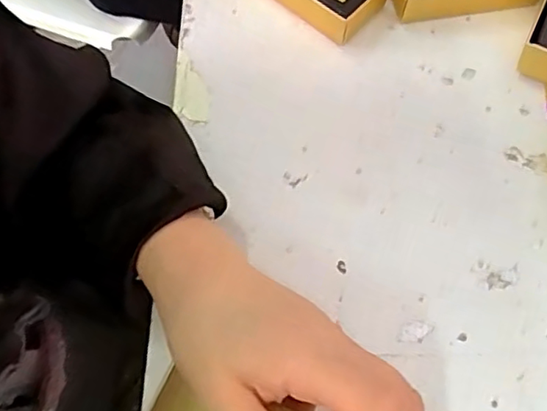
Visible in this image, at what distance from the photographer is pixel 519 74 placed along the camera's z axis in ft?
1.339

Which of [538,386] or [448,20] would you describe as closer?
[538,386]

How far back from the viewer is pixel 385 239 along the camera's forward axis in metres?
0.363

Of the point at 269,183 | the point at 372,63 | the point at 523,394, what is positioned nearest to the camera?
the point at 523,394

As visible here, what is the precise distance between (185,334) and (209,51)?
226 millimetres

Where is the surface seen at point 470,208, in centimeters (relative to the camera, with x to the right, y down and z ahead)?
(12.8, 0.2, 37.2)

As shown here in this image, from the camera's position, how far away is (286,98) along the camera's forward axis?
1.314 ft

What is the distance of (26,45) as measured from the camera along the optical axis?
32.7 centimetres

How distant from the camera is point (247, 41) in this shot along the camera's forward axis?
1.381ft

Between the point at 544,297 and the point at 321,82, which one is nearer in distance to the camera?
the point at 544,297

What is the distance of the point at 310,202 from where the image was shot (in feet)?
1.224

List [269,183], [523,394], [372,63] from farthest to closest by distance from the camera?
[372,63]
[269,183]
[523,394]

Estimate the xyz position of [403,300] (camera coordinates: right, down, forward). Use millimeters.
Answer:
(78, 56, 351)

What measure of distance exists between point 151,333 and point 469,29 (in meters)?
0.313

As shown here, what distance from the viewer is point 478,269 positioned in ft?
1.166

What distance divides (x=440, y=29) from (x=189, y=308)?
0.958 feet

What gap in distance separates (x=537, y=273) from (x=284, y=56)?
22.5 cm

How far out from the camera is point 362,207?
37.1 cm

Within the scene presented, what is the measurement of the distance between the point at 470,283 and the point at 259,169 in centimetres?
15.0

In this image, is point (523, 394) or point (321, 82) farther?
point (321, 82)

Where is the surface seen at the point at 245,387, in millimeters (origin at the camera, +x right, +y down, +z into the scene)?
(-11, 73, 246)

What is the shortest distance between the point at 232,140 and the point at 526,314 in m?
0.213

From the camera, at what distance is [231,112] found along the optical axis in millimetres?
397
